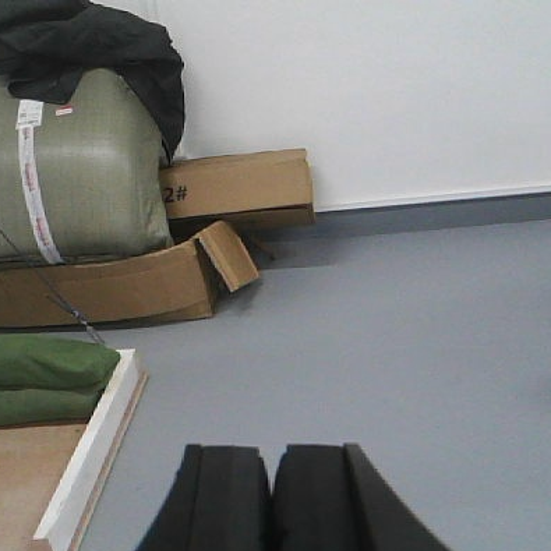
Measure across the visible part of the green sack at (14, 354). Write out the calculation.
True span ≈ 13.3 cm
Opposite edges: (14, 333), (16, 386)
Span in the image = √((16 - 14)² + (386 - 333)²) = 53 px
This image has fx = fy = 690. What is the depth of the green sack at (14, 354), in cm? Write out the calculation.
Depth = focal length · true span / span in the image = 690 · 13.3 / 53 = 173.2 cm
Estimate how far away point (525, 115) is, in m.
2.283
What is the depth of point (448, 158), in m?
2.374
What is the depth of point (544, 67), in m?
2.205
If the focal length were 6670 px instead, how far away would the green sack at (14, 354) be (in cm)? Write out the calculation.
Depth = focal length · true span / span in the image = 6670 · 13.3 / 53 = 1673.8 cm
